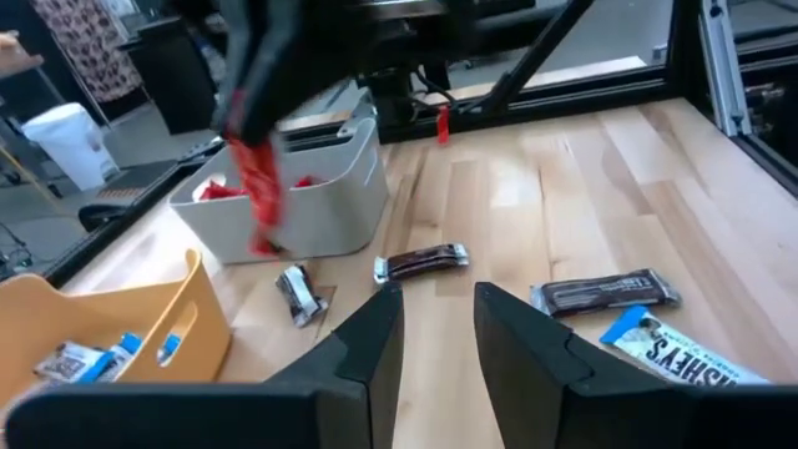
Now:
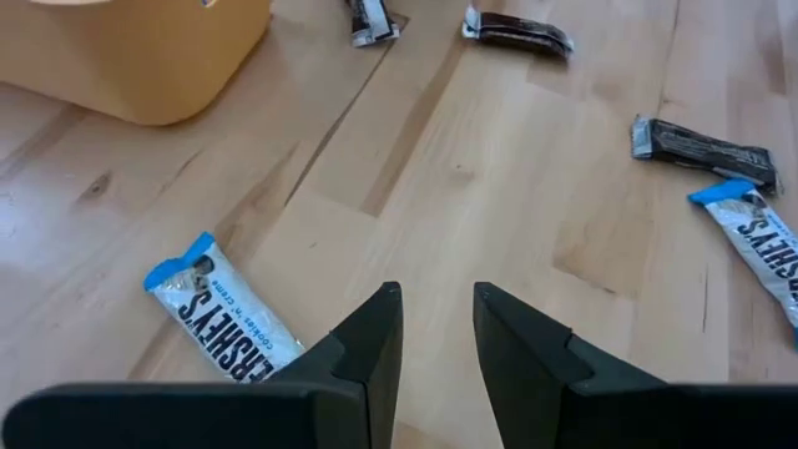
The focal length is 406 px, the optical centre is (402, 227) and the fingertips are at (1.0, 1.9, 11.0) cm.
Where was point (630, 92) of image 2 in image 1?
[523, 268]
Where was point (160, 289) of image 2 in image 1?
out of view
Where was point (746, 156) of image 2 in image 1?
[630, 283]
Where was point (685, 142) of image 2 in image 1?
[576, 294]
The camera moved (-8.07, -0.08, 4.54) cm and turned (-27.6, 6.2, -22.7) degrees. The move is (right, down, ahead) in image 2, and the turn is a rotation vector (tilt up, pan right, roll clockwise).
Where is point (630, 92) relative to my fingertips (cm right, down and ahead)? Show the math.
Same point in image 1: (523, 268)
Lens distortion: small
With the camera's turn undone = (523, 268) rotated by (27.6, -6.2, 22.7) degrees = (495, 109)
Shift in x = 495 - 630 = -135 px
Pixels from centre = 495 - 402 = 93 px
Depth = (focal length × move right - pixels from centre × move ahead) / shift = (406 × (-8.07) - 93 × 4.54) / (-135) = (-3276.42 - 422.22) / (-135) = -3698.64 / (-135) = 27.4 cm
Right of the camera ≈ 15.6 cm
Down from the camera ≈ -9.2 cm
Offset = (right, down, depth) - fingertips = (15.6, -9.2, 27.4) - (1.0, 1.9, 11.0) = (14.6, -11.1, 16.4) cm
Between the fingers? no
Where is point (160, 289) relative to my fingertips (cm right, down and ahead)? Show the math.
Same point in image 1: out of view, so can't triangulate
Depth ≈ 16.1 cm
Right of the camera = (x - centre x) × depth / focal length = (160 - 402) × 16.1 / 406 = -9.6 cm
Down from the camera = (y - centre y) × depth / focal length = (289 - 227) × 16.1 / 406 = 2.5 cm
Offset = (right, down, depth) - fingertips = (-9.6, 2.5, 16.1) - (1.0, 1.9, 11.0) = (-10.6, 0.6, 5.1) cm
Between the fingers? no
